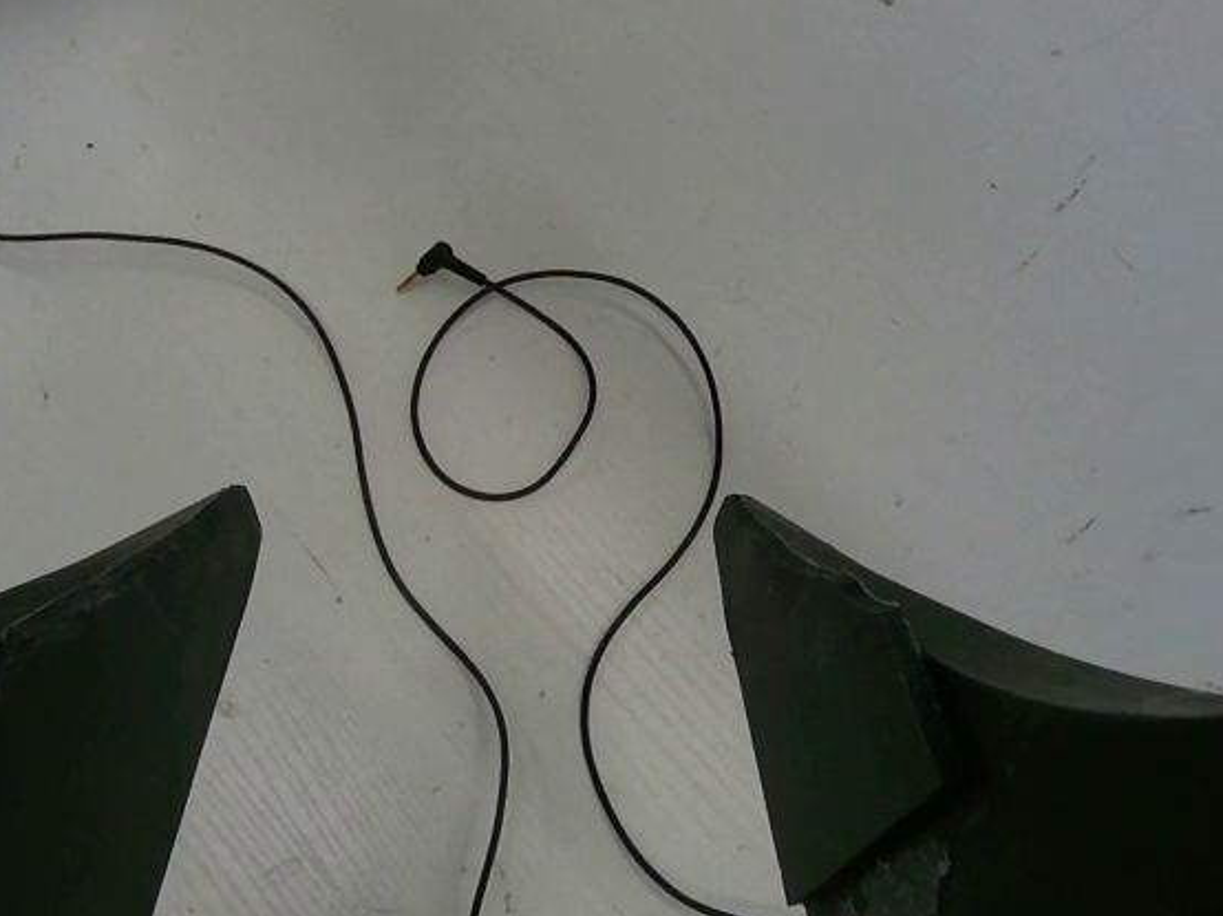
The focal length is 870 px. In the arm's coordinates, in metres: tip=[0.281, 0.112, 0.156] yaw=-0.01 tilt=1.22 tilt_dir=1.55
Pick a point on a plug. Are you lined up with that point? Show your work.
Plug: at (440, 263)
Going straight down, the gripper lands at: (482, 611)
Gap right in the picture ≈ -0.017 m
Gap up in the picture ≈ 0.117 m
Picture right, in the arm's axes = (cos(yaw), sin(yaw)) = (cos(-0.01), sin(-0.01)) = (1.000, -0.010)
Picture up, in the arm's axes = (-sin(yaw), cos(yaw)) = (0.010, 1.000)
Move = gap right * picture right + gap up * picture up = -0.017 * (1.000, -0.010) + 0.117 * (0.010, 1.000) = (-0.016, 0.117) m
New position = tip + move = (0.281, 0.112) + (-0.016, 0.117) = (0.265, 0.229) m
Distance to move = sqrt((-0.016)^2 + 0.117^2) = 0.118 m
Lined up (within 0.02 m)? 0.118 >= 0.02, so no
